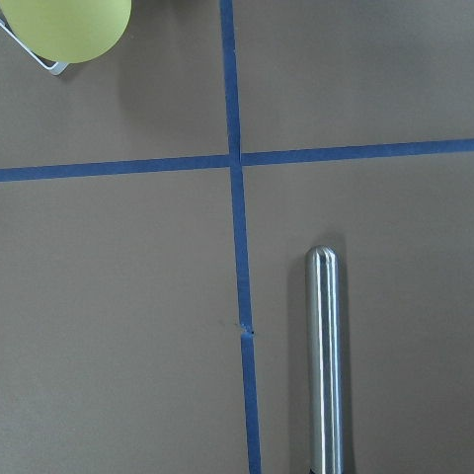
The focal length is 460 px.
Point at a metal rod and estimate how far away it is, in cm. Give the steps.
Location: (322, 272)
Endpoints: (310, 360), (339, 359)
Size in the image = sqrt((339 - 310)^2 + (360 - 359)^2) = 29 px
Physical size: about 2.2 cm
Distance = focal length * physical size / size in the image = 460 * 2.2 / 29 = 34.9 cm
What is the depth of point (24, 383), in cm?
36.8
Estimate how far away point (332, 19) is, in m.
0.35
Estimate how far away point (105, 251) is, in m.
0.36
